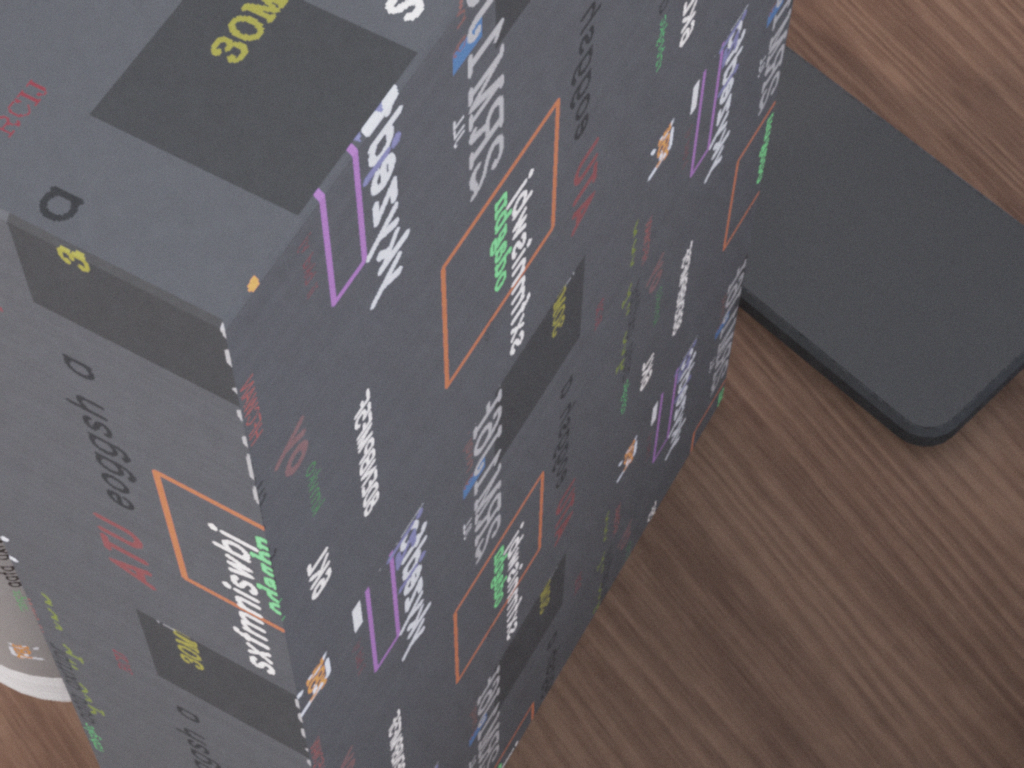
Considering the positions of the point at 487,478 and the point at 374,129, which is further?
the point at 487,478

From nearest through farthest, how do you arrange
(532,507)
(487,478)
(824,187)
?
1. (487,478)
2. (532,507)
3. (824,187)

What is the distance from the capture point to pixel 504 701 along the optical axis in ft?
1.650

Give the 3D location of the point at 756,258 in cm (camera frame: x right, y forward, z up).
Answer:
(6.5, 60.4, 3.4)

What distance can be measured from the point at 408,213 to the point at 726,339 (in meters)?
0.271

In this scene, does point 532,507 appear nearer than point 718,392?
Yes

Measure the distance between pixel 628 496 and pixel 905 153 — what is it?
5.97 inches

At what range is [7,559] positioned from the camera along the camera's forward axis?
1.569 feet

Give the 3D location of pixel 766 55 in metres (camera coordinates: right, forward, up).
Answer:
(0.051, 0.450, 0.066)

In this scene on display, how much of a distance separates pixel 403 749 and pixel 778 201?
0.236m

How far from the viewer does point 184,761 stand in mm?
414

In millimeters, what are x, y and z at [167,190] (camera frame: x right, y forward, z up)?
(-40, 262, 22)

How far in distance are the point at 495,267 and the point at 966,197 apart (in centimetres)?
30.2

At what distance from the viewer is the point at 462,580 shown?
413 millimetres

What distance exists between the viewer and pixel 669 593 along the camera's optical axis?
564 mm

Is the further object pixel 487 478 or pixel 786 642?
pixel 786 642

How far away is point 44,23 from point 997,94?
0.418 meters

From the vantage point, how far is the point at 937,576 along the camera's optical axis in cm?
56.6

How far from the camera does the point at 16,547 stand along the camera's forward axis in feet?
1.186

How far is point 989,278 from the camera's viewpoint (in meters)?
0.601

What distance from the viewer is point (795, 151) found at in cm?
62.1

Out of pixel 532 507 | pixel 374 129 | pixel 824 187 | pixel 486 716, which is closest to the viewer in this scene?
pixel 374 129
